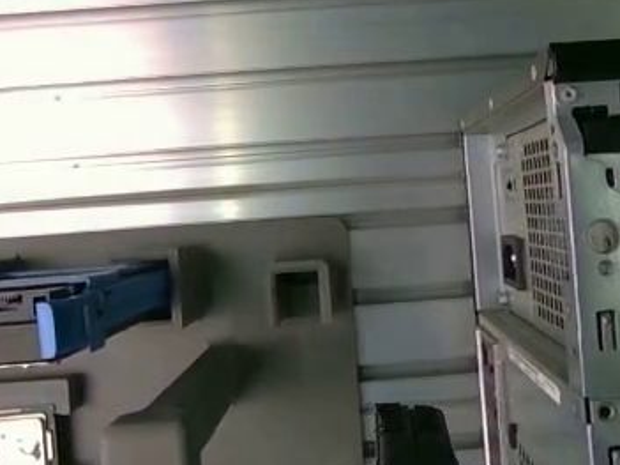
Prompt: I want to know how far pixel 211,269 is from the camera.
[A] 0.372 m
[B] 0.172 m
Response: [A]

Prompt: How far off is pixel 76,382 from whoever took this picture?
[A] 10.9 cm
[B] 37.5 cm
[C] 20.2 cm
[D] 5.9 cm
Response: [B]

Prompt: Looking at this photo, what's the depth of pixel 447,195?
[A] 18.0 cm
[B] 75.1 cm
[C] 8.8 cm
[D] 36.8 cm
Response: [D]

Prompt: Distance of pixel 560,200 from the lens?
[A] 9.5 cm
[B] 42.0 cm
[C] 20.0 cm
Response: [C]

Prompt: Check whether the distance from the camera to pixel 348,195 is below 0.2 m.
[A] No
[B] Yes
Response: [A]

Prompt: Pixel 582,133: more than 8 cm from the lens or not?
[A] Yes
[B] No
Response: [A]

